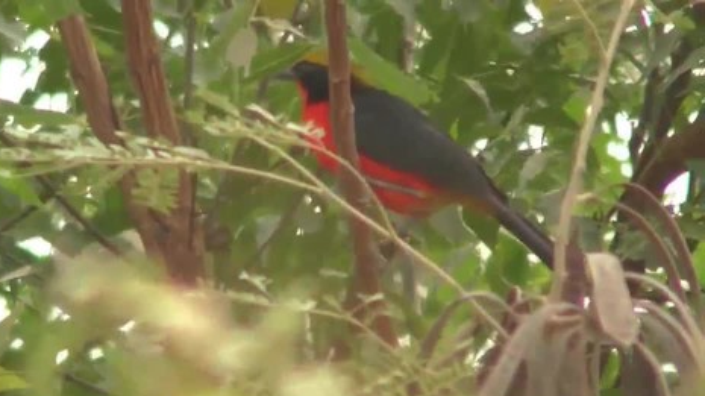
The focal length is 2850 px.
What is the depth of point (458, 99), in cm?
217.4
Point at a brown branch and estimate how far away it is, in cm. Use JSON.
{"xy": [109, 137], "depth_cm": 182.2}
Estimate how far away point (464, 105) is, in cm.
217.9
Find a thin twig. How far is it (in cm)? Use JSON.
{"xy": [40, 178], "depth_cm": 198.2}
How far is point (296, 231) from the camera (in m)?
1.93
